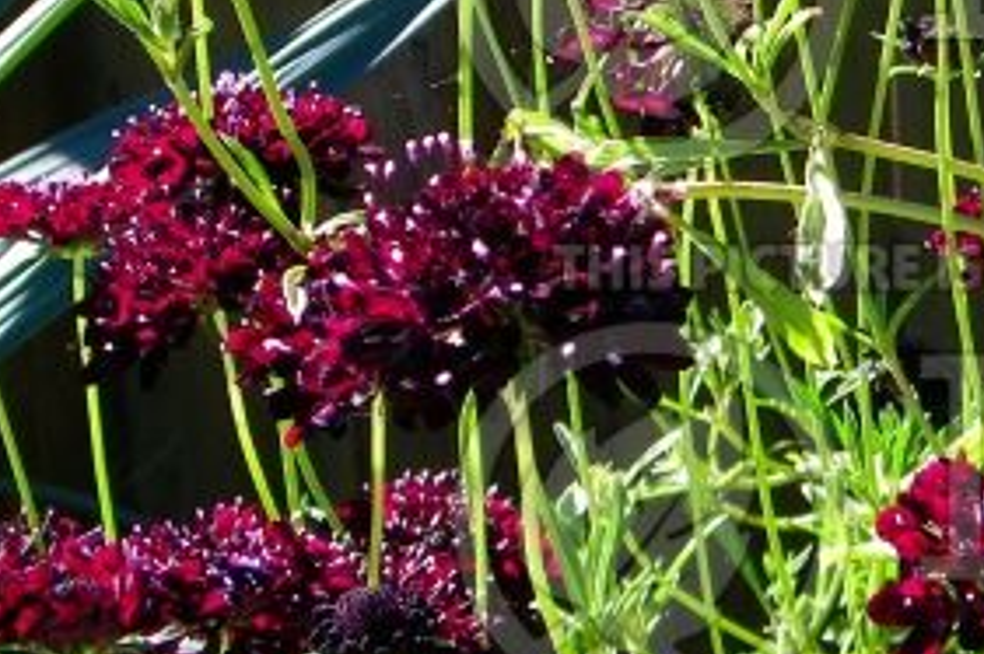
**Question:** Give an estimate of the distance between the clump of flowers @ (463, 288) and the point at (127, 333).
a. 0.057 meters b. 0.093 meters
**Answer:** b. 0.093 meters

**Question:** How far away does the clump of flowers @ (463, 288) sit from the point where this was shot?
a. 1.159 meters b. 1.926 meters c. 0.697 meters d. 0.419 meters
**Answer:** c. 0.697 meters

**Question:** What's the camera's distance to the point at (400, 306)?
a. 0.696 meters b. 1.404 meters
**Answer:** a. 0.696 meters

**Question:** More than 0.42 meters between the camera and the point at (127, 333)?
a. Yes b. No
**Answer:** a. Yes

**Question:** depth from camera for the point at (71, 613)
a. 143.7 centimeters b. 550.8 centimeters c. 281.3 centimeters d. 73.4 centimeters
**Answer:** d. 73.4 centimeters

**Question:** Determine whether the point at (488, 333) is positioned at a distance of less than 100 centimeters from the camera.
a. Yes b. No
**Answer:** a. Yes

